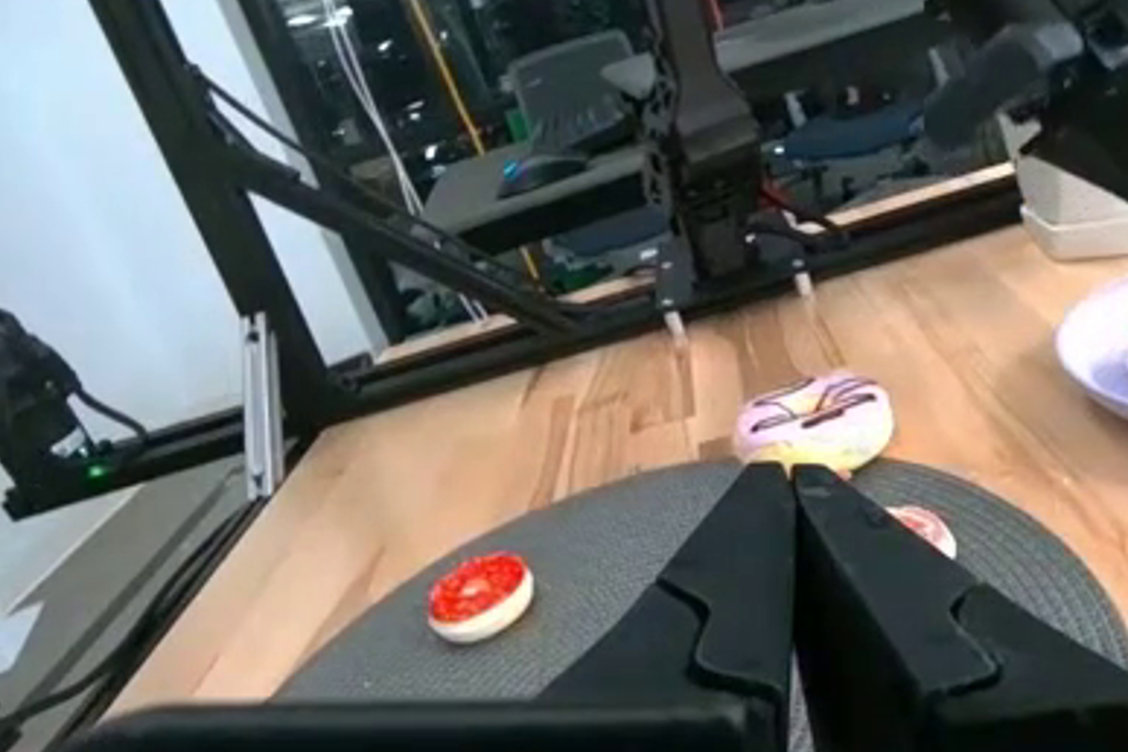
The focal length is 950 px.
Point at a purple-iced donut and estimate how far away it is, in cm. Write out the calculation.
Position in the image: (823, 424)
Edges: (741, 411), (892, 426)
Span in pixels = sqrt((892 - 741)^2 + (426 - 411)^2) = 152 px
Actual span ≈ 7.9 cm
Depth = focal length * actual span / span in pixels = 950 * 7.9 / 152 = 49.4 cm
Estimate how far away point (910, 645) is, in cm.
6.5
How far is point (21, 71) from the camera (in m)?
2.717
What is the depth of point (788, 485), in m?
0.098
